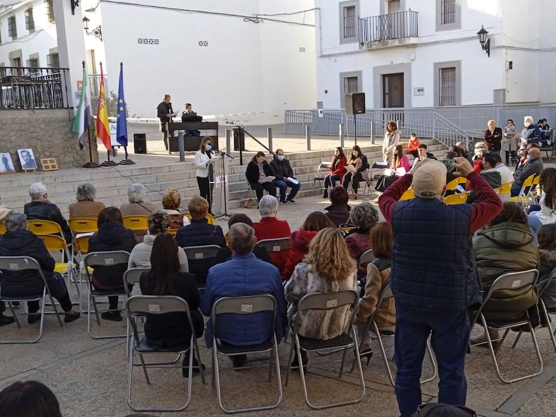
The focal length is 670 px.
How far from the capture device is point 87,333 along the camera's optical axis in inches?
222

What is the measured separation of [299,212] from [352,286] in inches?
310

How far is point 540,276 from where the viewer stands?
4753 mm

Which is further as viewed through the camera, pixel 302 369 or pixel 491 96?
pixel 491 96

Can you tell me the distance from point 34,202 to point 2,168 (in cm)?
644

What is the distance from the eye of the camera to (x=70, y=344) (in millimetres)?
5350

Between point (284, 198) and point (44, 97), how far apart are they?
218 inches

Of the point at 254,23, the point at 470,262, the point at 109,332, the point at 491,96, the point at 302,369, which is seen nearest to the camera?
the point at 470,262

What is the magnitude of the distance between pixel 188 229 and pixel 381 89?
21.6 meters

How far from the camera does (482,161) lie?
949 centimetres

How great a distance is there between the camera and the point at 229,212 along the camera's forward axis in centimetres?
1275

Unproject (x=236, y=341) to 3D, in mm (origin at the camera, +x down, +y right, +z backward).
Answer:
(825, -256, -4104)

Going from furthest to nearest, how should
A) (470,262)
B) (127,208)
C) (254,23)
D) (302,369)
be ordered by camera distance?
1. (254,23)
2. (127,208)
3. (302,369)
4. (470,262)

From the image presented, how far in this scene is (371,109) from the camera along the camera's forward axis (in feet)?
81.4

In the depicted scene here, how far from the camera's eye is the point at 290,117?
87.2ft

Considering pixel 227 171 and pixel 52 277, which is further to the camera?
pixel 227 171

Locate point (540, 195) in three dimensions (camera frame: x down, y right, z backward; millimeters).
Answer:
(-159, 3333, -8447)

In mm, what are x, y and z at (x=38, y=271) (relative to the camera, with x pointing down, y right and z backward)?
(509, -1932, -5405)

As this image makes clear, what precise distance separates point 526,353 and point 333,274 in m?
1.75

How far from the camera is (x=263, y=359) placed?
15.8 feet

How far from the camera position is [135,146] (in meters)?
15.7

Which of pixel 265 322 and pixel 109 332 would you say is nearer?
pixel 265 322

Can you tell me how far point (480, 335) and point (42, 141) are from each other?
10.8m
